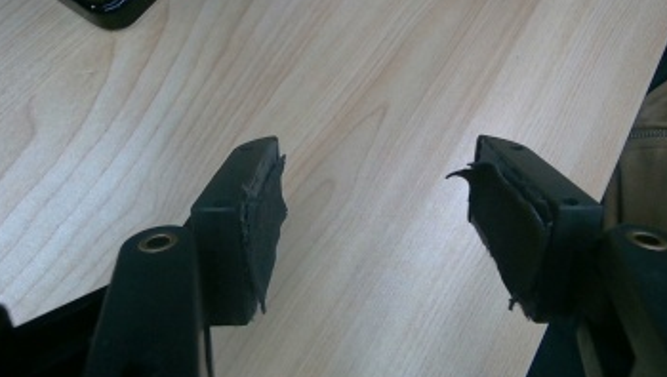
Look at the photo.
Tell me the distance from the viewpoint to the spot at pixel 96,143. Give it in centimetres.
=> The depth is 18.8 cm.
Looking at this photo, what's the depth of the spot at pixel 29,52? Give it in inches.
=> Depth: 7.6 in.
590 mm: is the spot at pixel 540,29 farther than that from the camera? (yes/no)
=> No
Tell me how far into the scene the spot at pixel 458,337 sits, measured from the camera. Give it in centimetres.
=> About 19.4 cm.
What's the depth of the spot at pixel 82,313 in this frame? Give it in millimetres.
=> I'd estimate 72 mm.
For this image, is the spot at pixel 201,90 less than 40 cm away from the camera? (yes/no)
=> Yes
